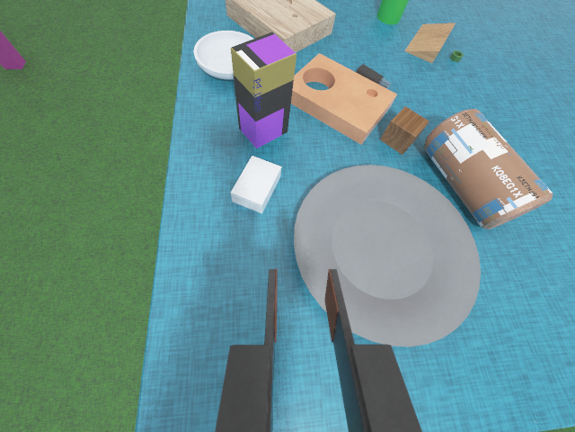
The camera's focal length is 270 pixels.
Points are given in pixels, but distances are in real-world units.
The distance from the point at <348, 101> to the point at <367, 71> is 8.3 cm.
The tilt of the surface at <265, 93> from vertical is 0 degrees.
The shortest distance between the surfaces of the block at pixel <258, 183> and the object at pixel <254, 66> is 2.6 cm.
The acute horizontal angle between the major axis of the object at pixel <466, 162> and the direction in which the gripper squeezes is 69 degrees.
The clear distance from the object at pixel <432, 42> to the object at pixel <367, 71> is 9.4 cm.
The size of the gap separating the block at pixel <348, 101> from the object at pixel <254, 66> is 3.4 cm.
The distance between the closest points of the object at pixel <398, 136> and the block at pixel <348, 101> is 1.5 cm.
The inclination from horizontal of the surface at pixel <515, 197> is 38 degrees.
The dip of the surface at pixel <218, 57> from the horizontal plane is 0 degrees.
